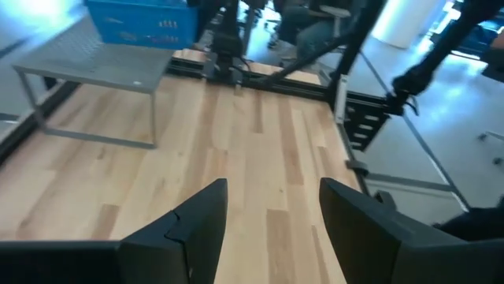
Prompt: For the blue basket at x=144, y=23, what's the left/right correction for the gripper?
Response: Left by 16.0 cm

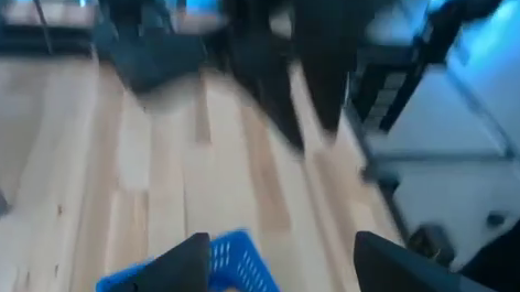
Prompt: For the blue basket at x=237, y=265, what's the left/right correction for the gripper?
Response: Left by 2.8 cm

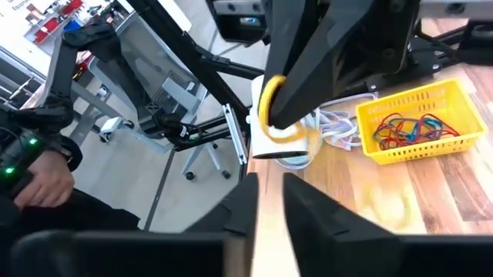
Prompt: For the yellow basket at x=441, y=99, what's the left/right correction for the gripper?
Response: Right by 31.4 cm

